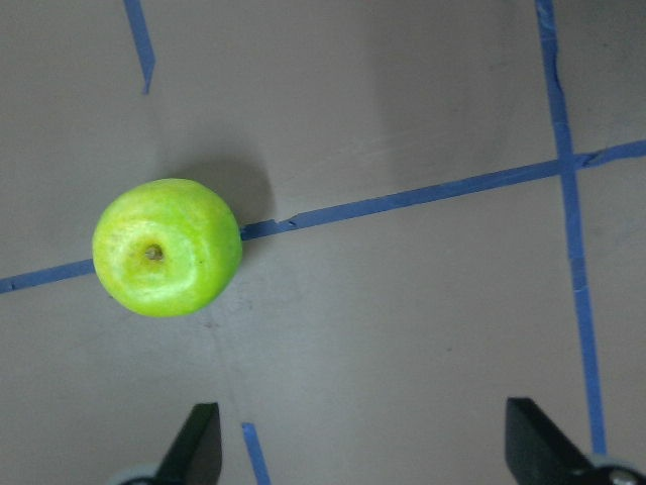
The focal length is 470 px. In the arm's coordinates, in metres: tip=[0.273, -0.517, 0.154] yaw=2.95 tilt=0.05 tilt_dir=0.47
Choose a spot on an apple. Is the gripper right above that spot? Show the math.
Apple: at (167, 248)
Spot straight below the gripper: (352, 294)
Error right in the picture ≈ -0.100 m
Error up in the picture ≈ 0.043 m
Picture right, in the arm's axes = (cos(yaw), sin(yaw)) = (cos(2.95), sin(2.95)) = (-0.982, 0.190)
Picture up, in the arm's axes = (-sin(yaw), cos(yaw)) = (-0.190, -0.982)
Move = error right · picture right + error up · picture up = -0.100 · (-0.982, 0.190) + 0.043 · (-0.190, -0.982) = (0.090, -0.061) m
Goal = tip + move = (0.273, -0.517) + (0.090, -0.061) = (0.363, -0.578) m
Length of the move = √(0.090² + (-0.061)²) = 0.109 m
Lined up (within 0.02 m)? 0.109 ≥ 0.02, so no
